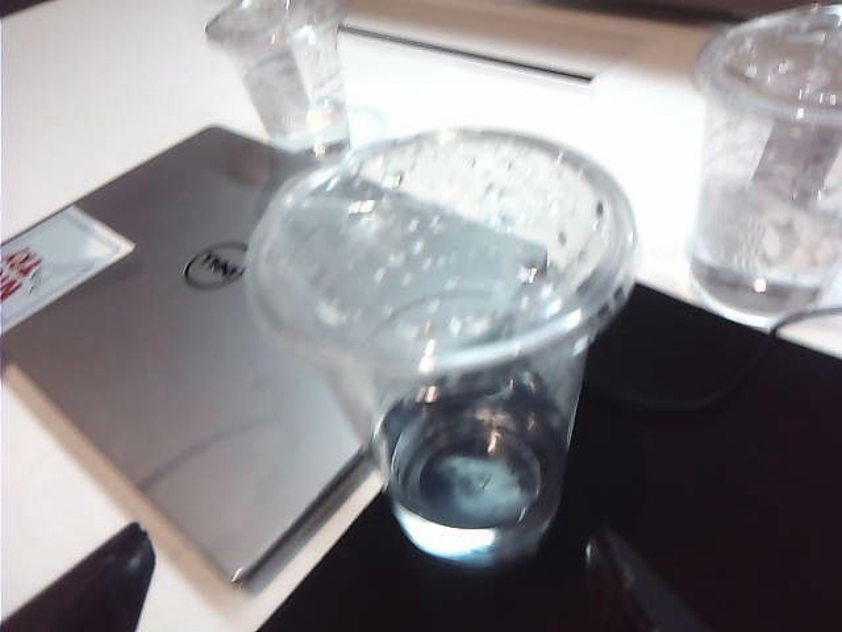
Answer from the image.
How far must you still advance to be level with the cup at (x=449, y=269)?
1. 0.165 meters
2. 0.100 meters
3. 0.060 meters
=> 3. 0.060 meters
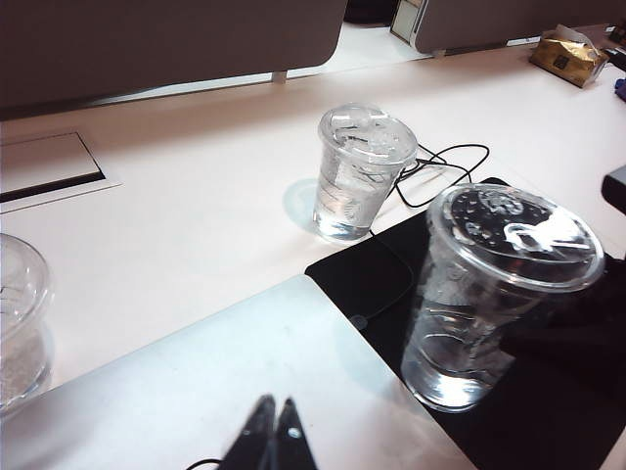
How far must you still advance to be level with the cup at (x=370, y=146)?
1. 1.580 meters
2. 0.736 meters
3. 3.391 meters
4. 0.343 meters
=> 4. 0.343 meters
